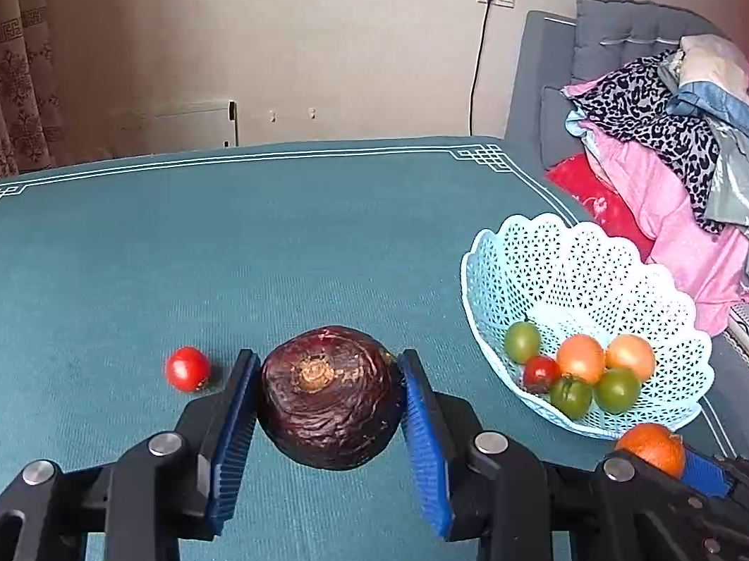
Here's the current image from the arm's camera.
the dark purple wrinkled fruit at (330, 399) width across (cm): 4
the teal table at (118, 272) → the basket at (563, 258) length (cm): 39
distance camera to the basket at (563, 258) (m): 0.35
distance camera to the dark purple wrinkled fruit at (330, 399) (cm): 10
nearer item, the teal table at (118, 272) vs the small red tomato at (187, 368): small red tomato
